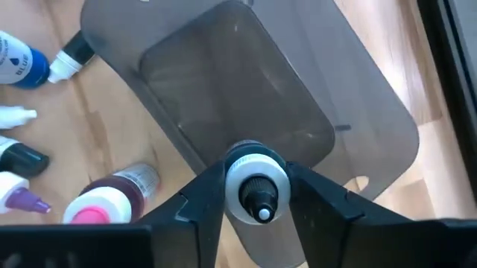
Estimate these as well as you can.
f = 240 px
To reach the red cap @ (92, 215), the hand has to go left.
The tool-frame vertical offset from the gripper line to the red cap @ (92, 215) comes out to 0.02 metres down.
